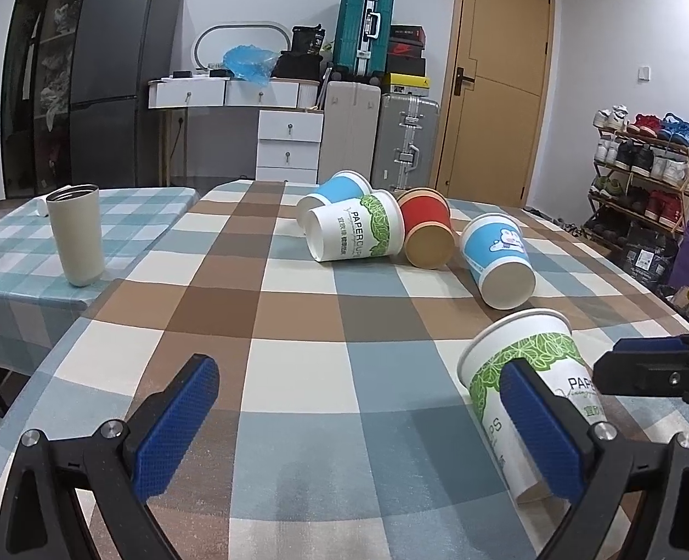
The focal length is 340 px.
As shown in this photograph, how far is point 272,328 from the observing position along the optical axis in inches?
10.59

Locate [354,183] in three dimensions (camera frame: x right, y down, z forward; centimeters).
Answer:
(1.3, -13.4, 45.5)

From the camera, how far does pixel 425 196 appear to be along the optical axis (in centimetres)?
42.4

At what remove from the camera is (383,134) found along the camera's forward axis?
1.904 metres

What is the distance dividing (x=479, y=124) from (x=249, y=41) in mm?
2164

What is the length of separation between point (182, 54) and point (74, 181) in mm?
1174

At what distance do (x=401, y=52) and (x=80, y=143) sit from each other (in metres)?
2.175

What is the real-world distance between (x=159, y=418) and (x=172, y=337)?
186 millimetres

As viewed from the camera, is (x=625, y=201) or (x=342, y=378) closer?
(x=342, y=378)

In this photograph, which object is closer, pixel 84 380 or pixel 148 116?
pixel 84 380

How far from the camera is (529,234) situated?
604 mm

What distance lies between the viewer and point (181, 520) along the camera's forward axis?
119 millimetres

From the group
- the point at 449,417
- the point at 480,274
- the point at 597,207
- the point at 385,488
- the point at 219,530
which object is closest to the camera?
the point at 219,530

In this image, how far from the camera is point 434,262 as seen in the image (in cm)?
39.4

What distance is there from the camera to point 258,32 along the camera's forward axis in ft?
6.015

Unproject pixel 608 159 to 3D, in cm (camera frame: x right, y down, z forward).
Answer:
(206.4, -92.2, 192.6)

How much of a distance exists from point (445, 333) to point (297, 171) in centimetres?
179.1

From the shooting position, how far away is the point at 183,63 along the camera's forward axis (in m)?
1.868

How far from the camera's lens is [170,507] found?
12.3cm

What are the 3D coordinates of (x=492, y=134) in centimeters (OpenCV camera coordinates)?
(143.2, -140.7, 282.8)

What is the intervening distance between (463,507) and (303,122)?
1939 mm

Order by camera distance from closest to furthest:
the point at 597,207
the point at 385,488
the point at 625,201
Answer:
1. the point at 385,488
2. the point at 625,201
3. the point at 597,207

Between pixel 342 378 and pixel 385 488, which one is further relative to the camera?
pixel 342 378
